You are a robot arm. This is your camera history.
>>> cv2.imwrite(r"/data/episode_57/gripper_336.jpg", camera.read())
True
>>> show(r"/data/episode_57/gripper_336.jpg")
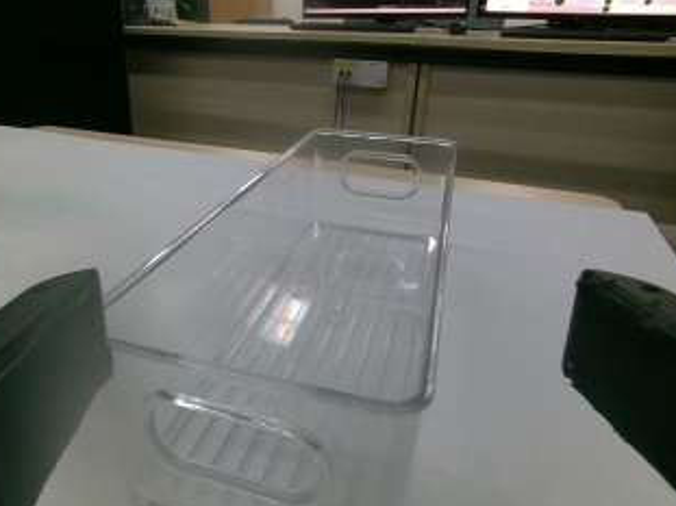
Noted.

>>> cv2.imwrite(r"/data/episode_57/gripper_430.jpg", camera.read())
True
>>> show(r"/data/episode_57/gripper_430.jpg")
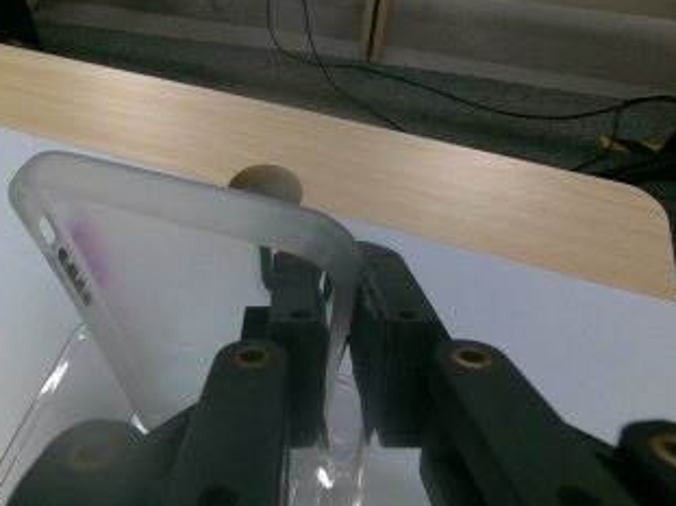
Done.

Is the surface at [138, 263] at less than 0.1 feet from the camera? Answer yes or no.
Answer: No
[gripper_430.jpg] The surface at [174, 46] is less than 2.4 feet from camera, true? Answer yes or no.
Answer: No
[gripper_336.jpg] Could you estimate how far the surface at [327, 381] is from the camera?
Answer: 0.7 feet
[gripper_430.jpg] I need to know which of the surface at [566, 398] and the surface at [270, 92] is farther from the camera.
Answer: The surface at [270, 92]
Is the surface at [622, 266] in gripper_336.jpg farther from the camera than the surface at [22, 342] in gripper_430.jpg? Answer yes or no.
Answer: Yes
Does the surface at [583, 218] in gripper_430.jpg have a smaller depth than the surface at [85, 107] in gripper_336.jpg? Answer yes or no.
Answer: Yes
